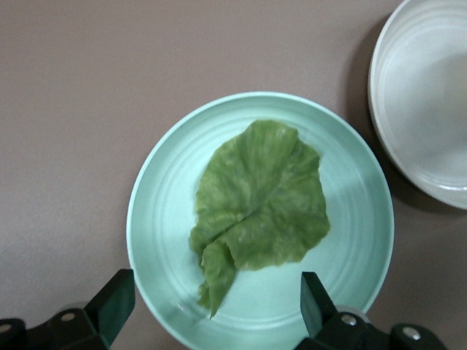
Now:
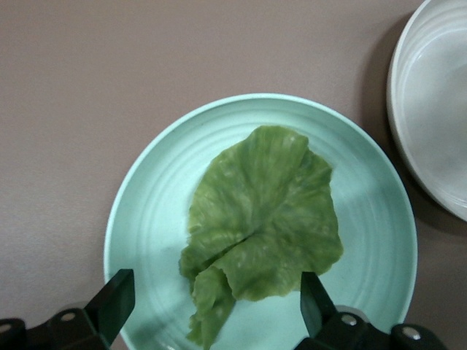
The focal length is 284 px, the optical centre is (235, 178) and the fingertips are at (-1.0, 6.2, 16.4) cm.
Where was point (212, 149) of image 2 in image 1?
[215, 141]
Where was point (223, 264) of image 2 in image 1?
[226, 239]
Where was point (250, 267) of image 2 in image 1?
[250, 242]
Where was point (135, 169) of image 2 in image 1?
[149, 161]
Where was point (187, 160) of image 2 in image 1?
[193, 151]
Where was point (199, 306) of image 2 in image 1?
[207, 274]
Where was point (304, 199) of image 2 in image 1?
[296, 183]
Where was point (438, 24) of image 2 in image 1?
[415, 23]
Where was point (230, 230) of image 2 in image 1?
[231, 211]
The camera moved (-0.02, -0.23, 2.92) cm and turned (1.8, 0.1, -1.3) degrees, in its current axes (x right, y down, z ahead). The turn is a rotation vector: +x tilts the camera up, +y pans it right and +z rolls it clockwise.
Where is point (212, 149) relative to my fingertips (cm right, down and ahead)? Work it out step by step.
Same point in image 1: (215, 141)
Lens distortion: small
Corrected for the turn = (215, 141) rotated by (-1.8, -0.1, 1.3) degrees = (215, 150)
Parallax in x = 215 - 212 = 3 px, too small to triangulate
Estimated depth: about 19.3 cm
Right of the camera = (x - centre x) * depth / focal length = (212 - 235) * 19.3 / 284 = -1.6 cm
Down from the camera = (y - centre y) * depth / focal length = (149 - 178) * 19.3 / 284 = -2.0 cm
From the fingertips = (right, down, depth) - fingertips = (-1.6, -2.0, 19.3) - (-1.0, 6.2, 16.4) = (-0.6, -8.2, 2.9) cm
Between the fingers? no
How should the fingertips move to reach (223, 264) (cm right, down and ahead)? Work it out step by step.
Same point in image 1: (226, 239)
Lens distortion: small
Corrected for the turn = (226, 239) rotated by (-1.8, -0.1, 1.3) degrees = (224, 248)
Parallax in y = 248 - 264 = -16 px
Pixels from centre = 248 - 178 = 70 px
Depth = (focal length * move down - pixels from centre * move ahead) / parallax = (284 * (-0.23) - 70 * 2.92) / (-16) = (-65.32 - 204.4) / (-16) = -269.72 / (-16) = 16.9 cm
Right of the camera = (x - centre x) * depth / focal length = (223 - 235) * 16.9 / 284 = -0.7 cm
Down from the camera = (y - centre y) * depth / focal length = (264 - 178) * 16.9 / 284 = 5.1 cm
From the fingertips = (right, down, depth) - fingertips = (-0.7, 5.1, 16.9) - (-1.0, 6.2, 16.4) = (0.3, -1.1, 0.5) cm
Between the fingers? maybe
